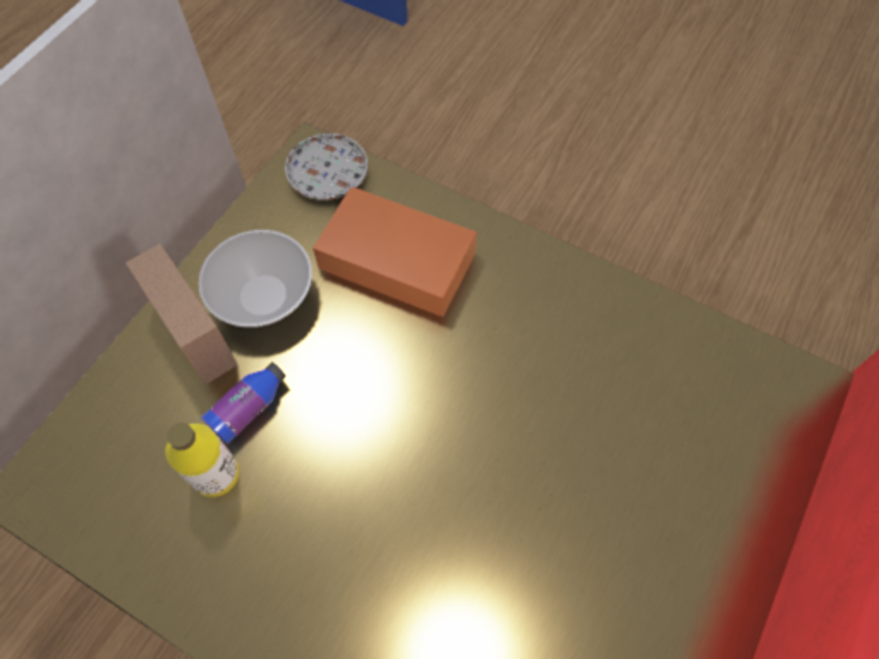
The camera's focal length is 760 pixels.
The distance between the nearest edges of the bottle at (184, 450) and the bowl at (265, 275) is 6 inches.
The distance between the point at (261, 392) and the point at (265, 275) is 8 inches.
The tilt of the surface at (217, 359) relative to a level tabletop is 90 degrees.
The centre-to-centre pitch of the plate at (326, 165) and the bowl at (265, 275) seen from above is 10 inches.
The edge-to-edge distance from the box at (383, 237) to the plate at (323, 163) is 1 inch.
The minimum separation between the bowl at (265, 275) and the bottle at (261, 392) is 2 inches.
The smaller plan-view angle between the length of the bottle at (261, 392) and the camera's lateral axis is 49 degrees.
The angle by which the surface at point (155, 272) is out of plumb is 90 degrees.
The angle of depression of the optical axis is 62 degrees.
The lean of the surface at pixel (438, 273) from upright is 90 degrees.
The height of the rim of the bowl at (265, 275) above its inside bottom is 2 inches.
